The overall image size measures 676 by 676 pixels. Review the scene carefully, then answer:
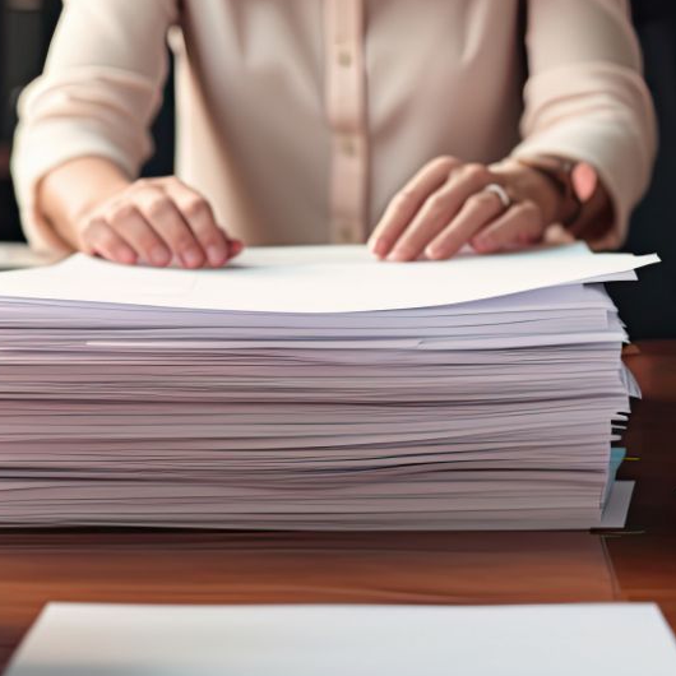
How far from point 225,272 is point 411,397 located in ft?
0.64

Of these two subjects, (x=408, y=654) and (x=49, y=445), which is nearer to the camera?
(x=408, y=654)

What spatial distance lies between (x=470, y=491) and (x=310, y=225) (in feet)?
3.70

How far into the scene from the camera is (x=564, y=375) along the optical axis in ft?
1.48

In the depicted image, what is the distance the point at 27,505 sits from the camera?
1.52 feet

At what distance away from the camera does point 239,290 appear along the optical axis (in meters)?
0.52

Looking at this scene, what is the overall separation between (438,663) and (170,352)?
6.8 inches

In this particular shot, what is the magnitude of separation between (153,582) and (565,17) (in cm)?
112

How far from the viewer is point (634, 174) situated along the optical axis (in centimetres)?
125

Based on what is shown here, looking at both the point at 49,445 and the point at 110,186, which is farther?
the point at 110,186

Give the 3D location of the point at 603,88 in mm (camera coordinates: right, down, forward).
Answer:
(277, -260, 1311)

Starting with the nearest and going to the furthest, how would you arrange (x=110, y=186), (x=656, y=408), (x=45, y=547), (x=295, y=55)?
(x=45, y=547)
(x=656, y=408)
(x=110, y=186)
(x=295, y=55)

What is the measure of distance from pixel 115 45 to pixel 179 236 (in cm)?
76

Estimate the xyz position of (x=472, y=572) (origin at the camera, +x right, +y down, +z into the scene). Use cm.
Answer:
(4, 7, 41)

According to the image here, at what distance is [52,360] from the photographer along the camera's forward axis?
1.49ft

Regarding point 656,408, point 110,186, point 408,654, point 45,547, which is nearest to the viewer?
point 408,654

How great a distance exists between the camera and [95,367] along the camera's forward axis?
45cm

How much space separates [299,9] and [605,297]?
109 centimetres

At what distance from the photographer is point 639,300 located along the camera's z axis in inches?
61.3

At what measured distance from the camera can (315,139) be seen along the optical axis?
153cm

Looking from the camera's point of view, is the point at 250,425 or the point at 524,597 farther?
the point at 250,425

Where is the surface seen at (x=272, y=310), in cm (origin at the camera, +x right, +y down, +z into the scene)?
(-2, -1, 45)

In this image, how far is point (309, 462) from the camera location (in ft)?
1.50
